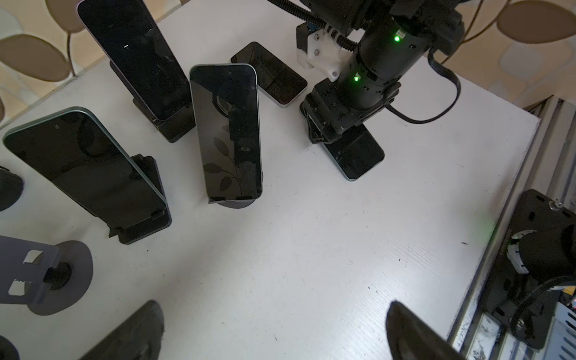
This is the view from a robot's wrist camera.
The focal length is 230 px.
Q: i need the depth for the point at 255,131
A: 260 mm
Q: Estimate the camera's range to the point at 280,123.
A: 392 mm
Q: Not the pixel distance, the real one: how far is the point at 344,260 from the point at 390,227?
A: 83 mm
